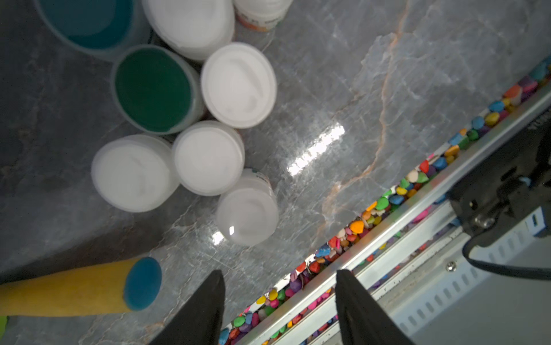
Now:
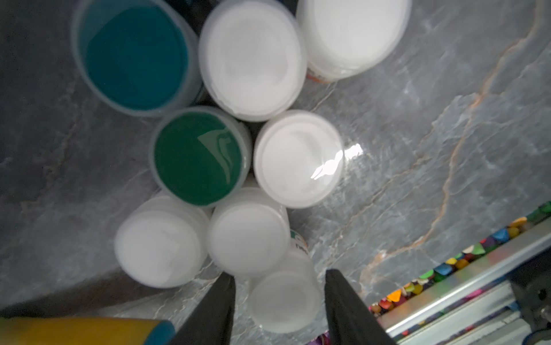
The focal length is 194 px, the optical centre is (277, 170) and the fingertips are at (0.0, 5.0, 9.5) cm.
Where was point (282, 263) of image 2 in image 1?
[241, 183]
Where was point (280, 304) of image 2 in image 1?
[243, 217]
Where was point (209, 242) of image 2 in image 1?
[175, 165]
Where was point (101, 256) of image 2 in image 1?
[85, 213]
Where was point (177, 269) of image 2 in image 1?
[150, 193]
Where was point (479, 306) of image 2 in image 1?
[428, 226]
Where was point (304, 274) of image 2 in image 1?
[261, 190]
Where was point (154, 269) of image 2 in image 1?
[130, 195]
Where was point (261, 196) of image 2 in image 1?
[213, 123]
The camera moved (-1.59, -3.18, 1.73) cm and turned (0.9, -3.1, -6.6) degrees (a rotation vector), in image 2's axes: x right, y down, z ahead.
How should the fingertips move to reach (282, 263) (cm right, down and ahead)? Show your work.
Match in image 1: (241, 183)
Lens distortion: small
Corrected for the turn = (241, 183) rotated by (-0.9, 3.1, 6.6) degrees = (250, 182)
Shift in y = 182 - 263 = -81 px
Pixels from centre = 182 - 170 = 12 px
Depth = (focal length × move down - pixels from centre × move ahead) / shift = (194 × (-3.18) - 12 × 1.73) / (-81) = (-616.92 - 20.76) / (-81) = -637.68 / (-81) = 7.9 cm
Right of the camera ≈ 0.2 cm
Down from the camera ≈ 3.5 cm
From the fingertips = (right, down, depth) - fingertips = (0.2, 3.5, 7.9) - (0.0, 5.0, 9.5) = (0.2, -1.5, -1.6) cm
If I closed now, would that point be between the fingertips? no
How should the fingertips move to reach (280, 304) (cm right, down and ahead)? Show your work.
Match in image 1: (243, 217)
Lens distortion: small
Corrected for the turn = (243, 217) rotated by (-0.9, 3.1, 6.6) degrees = (248, 216)
Shift in y = 216 - 304 = -88 px
Pixels from centre = 216 - 170 = 46 px
Depth = (focal length × move down - pixels from centre × move ahead) / shift = (194 × (-3.18) - 46 × 1.73) / (-88) = (-616.92 - 79.58) / (-88) = -696.5 / (-88) = 7.9 cm
Right of the camera ≈ 0.1 cm
Down from the camera ≈ 5.2 cm
From the fingertips = (right, down, depth) - fingertips = (0.1, 5.2, 7.9) - (0.0, 5.0, 9.5) = (0.1, 0.2, -1.6) cm
If I closed now, would that point be between the fingertips? yes
